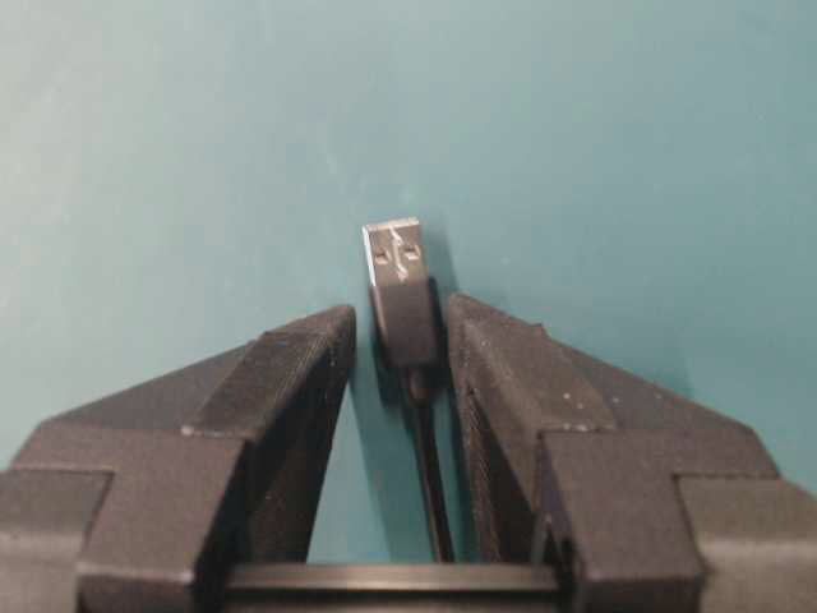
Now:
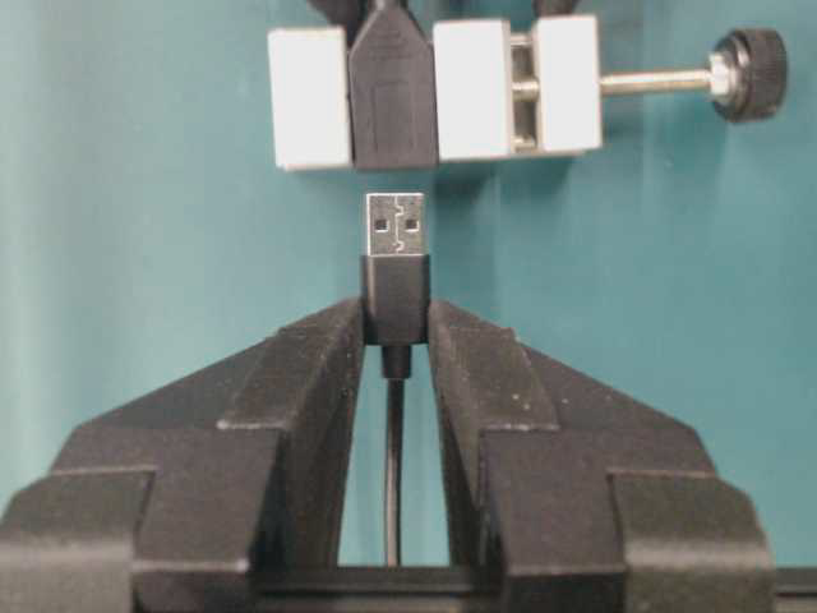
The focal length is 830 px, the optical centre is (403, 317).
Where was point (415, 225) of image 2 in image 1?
moved
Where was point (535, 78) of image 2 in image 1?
out of view
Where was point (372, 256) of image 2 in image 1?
moved
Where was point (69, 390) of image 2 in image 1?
out of view
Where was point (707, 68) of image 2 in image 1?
out of view
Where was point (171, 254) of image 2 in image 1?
out of view
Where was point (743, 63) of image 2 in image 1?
out of view
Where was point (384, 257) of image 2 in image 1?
moved
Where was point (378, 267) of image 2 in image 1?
moved
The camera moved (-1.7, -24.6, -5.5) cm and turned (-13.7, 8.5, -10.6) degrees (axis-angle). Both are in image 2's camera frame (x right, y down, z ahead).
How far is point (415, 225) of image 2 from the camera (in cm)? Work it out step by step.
In image 1: it moved, so can't triangulate
Depth ≈ 17.6 cm
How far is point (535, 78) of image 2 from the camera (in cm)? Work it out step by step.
In image 1: out of view, so can't triangulate
Depth ≈ 19.7 cm
